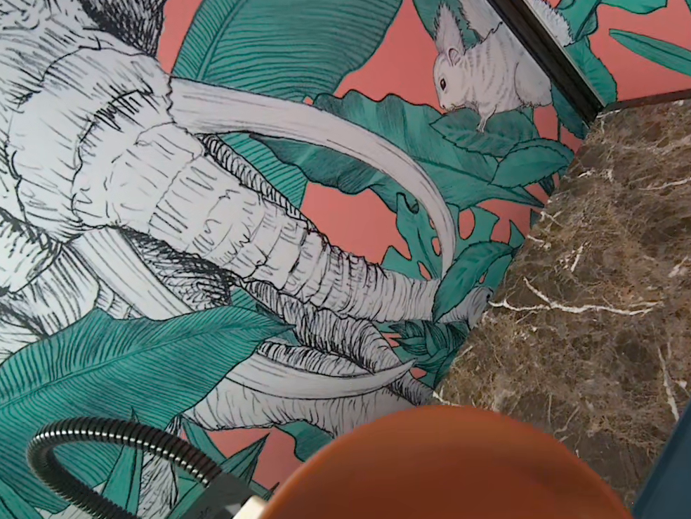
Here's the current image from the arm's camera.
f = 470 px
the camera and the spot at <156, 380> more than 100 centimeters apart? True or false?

False.

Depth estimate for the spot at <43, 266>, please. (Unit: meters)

The spot at <43, 266> sits about 0.617 meters away.

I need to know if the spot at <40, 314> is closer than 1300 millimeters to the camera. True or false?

True.

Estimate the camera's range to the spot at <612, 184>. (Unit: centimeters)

61.6 centimeters, roughly.

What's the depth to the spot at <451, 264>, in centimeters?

Looks like 74.4 centimeters.

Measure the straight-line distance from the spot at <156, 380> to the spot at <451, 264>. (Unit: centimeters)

Close to 44.0 centimeters.

